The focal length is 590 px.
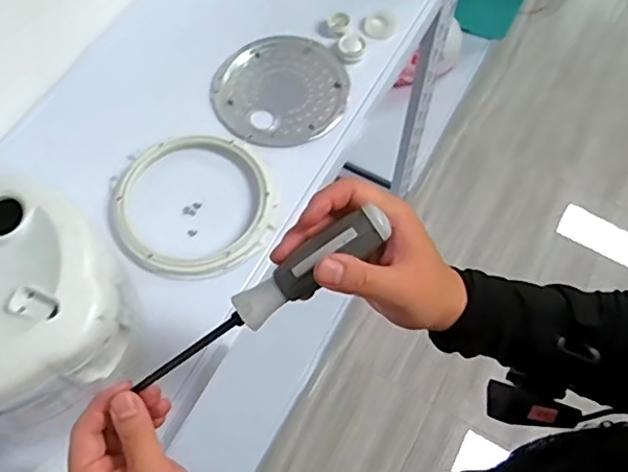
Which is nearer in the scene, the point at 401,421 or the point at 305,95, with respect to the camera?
the point at 305,95

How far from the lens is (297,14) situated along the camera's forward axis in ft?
3.586

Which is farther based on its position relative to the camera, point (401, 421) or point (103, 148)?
point (401, 421)

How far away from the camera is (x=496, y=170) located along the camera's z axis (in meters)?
1.965

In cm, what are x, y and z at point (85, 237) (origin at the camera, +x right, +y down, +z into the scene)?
(-19.1, 0.1, 49.5)

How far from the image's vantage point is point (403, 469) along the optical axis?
1637 mm

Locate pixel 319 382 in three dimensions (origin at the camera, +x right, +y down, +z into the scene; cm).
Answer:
(1.6, 39.7, 161.1)

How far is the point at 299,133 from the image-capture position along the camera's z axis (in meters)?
0.792

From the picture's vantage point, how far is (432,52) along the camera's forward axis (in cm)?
111.5

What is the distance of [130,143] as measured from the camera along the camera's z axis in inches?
48.15

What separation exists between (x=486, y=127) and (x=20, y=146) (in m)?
1.364

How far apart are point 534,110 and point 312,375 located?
1.073 metres

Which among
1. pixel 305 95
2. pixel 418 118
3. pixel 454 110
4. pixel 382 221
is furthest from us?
pixel 454 110

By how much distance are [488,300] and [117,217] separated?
465 mm

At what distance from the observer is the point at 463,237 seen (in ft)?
6.740

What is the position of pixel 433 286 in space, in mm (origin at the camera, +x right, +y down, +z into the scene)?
(80, 34, 400)

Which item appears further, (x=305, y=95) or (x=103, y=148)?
(x=103, y=148)

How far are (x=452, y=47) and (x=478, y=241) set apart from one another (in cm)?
66.5

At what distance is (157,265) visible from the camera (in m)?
0.690

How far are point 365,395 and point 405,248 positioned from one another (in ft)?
4.303

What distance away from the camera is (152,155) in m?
0.751

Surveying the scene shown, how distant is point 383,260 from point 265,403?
125.2cm

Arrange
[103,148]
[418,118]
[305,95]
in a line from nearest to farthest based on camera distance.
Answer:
[305,95]
[103,148]
[418,118]
